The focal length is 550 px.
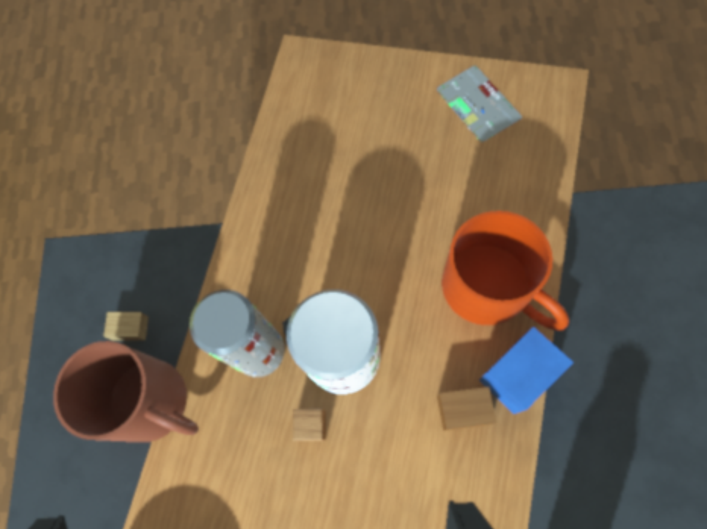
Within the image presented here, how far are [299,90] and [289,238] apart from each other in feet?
0.619

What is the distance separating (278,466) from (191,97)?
1251 millimetres

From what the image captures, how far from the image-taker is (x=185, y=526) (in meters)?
0.493

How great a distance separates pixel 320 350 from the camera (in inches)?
16.90

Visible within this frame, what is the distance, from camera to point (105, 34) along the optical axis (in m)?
1.599

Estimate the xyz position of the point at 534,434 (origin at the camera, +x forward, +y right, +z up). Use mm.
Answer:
(504, 162, -154)

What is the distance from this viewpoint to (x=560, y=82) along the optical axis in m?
0.624

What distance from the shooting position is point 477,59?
2.104ft

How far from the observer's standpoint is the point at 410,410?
1.696 ft

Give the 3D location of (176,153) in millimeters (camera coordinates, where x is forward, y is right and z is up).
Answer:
(1444, -480, 298)

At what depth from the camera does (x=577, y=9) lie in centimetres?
150.7

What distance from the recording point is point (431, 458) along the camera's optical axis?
502 millimetres
